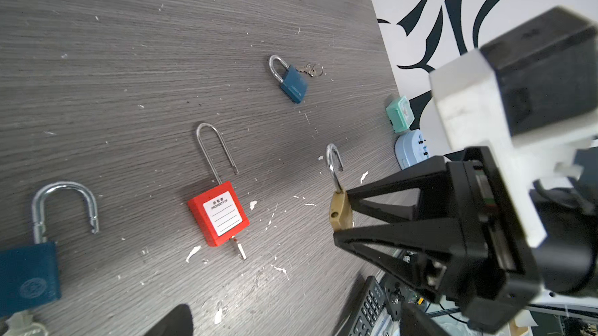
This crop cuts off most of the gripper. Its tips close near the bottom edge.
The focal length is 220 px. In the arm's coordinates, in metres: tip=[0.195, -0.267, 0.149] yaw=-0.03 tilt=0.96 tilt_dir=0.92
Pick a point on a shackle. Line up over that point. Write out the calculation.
Shackle: at (54, 186)
Spot straight below the gripper: (189, 287)
Gap right in the image ≈ -0.095 m
Gap up in the image ≈ 0.067 m
Image right, in the arm's axes = (cos(yaw), sin(yaw)) = (cos(-0.03), sin(-0.03)) = (1.000, -0.030)
Image up, in the arm's axes = (-sin(yaw), cos(yaw)) = (0.030, 1.000)
Move = gap right × image right + gap up × image up = -0.095 × (1.000, -0.030) + 0.067 × (0.030, 1.000) = (-0.093, 0.070) m
Goal = tip + move = (0.195, -0.267) + (-0.093, 0.070) = (0.102, -0.197) m
Length of the move = √((-0.093)² + 0.070²) = 0.116 m
Lined up already (within 0.02 m)? 0.116 ≥ 0.02, so no
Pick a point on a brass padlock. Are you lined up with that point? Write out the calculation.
Brass padlock: at (340, 204)
Spot straight below the gripper: (189, 287)
Gap right in the image ≈ 0.072 m
Gap up in the image ≈ 0.059 m
Image right, in the arm's axes = (cos(yaw), sin(yaw)) = (cos(-0.03), sin(-0.03)) = (1.000, -0.030)
Image up, in the arm's axes = (-sin(yaw), cos(yaw)) = (0.030, 1.000)
Move = gap right × image right + gap up × image up = 0.072 × (1.000, -0.030) + 0.059 × (0.030, 1.000) = (0.074, 0.057) m
Goal = tip + move = (0.195, -0.267) + (0.074, 0.057) = (0.269, -0.210) m
Length of the move = √(0.074² + 0.057²) = 0.093 m
Lined up (within 0.02 m)? 0.093 ≥ 0.02, so no
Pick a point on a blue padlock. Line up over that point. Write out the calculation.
Blue padlock: at (293, 83)
Spot straight below the gripper: (189, 287)
Gap right in the image ≈ 0.102 m
Gap up in the image ≈ 0.234 m
Image right, in the arm's axes = (cos(yaw), sin(yaw)) = (cos(-0.03), sin(-0.03)) = (1.000, -0.030)
Image up, in the arm's axes = (-sin(yaw), cos(yaw)) = (0.030, 1.000)
Move = gap right × image right + gap up × image up = 0.102 × (1.000, -0.030) + 0.234 × (0.030, 1.000) = (0.109, 0.231) m
Goal = tip + move = (0.195, -0.267) + (0.109, 0.231) = (0.304, -0.036) m
Length of the move = √(0.109² + 0.231²) = 0.255 m
Lined up already (within 0.02 m)? 0.255 ≥ 0.02, so no
